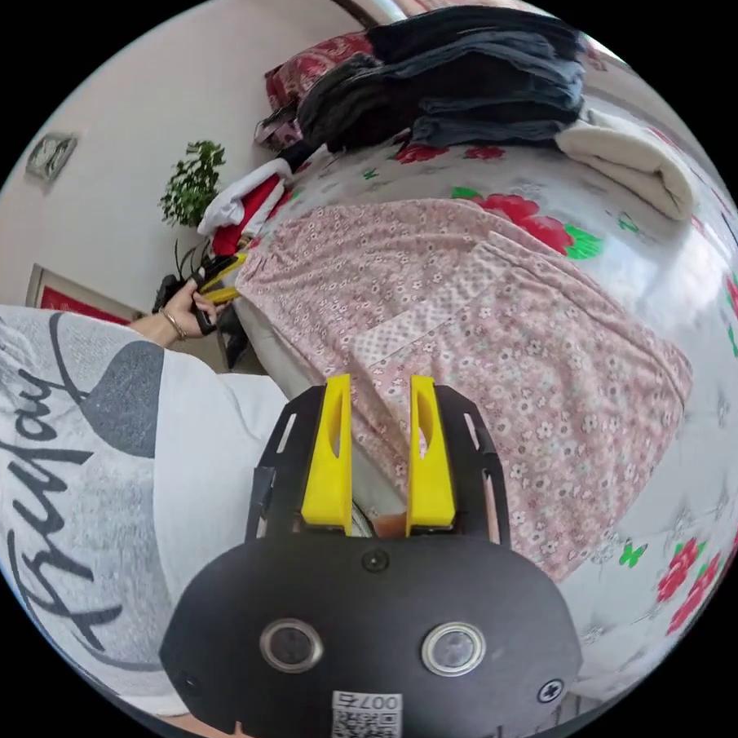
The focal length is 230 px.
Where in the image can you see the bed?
[691,440]

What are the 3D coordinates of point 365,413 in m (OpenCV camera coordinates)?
(-0.004, 0.049, 0.249)

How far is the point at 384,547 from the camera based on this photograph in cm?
4.4

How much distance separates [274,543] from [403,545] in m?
0.033

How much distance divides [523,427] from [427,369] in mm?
111

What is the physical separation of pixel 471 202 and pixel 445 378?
0.290 m

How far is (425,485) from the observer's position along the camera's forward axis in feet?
0.213

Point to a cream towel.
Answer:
[634,163]

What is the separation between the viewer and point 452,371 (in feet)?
0.718

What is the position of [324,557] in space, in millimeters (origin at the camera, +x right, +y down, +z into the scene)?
(-10, 44, 42)

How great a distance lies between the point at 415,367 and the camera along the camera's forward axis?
0.793ft

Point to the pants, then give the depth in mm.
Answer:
[463, 310], 241 mm

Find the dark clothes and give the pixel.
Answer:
[463, 73]

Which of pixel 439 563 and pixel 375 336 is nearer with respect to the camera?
pixel 439 563

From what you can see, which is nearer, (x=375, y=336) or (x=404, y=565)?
(x=404, y=565)

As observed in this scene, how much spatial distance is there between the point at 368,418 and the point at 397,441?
4.4cm

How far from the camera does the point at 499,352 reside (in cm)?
20.3

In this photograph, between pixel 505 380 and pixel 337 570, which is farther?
pixel 505 380

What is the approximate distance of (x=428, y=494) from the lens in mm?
62

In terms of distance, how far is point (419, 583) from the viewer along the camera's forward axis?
36 mm

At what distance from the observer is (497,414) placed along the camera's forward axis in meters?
0.188
